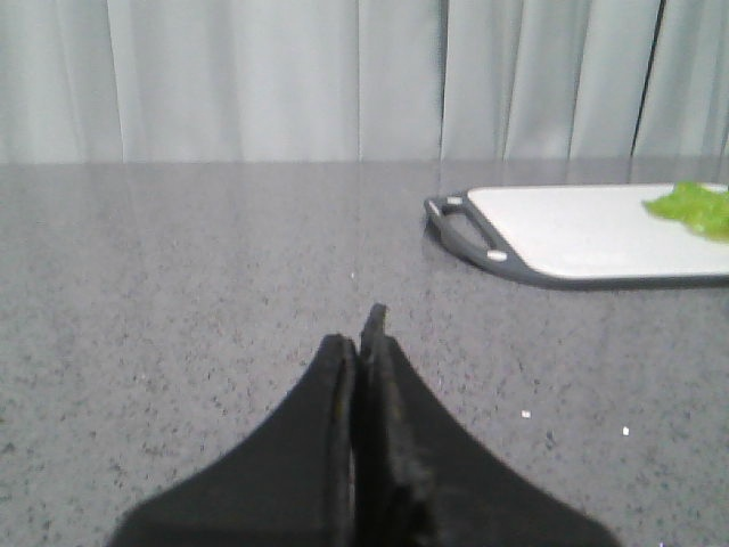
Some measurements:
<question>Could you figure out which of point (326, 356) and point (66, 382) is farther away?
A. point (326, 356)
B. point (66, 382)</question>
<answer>B</answer>
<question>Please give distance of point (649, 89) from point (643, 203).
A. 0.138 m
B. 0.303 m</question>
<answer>B</answer>
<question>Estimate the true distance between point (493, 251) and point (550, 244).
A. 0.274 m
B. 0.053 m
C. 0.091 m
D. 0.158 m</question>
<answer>B</answer>
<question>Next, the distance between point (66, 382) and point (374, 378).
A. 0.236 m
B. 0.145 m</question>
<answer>A</answer>
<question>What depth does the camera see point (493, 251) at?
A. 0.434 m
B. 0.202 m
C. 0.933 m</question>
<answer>A</answer>
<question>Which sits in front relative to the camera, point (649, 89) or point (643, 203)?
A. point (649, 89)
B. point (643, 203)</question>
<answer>B</answer>
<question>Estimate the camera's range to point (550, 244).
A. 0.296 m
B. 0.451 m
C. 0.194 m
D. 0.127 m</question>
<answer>B</answer>
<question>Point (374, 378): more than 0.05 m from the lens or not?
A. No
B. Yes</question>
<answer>B</answer>
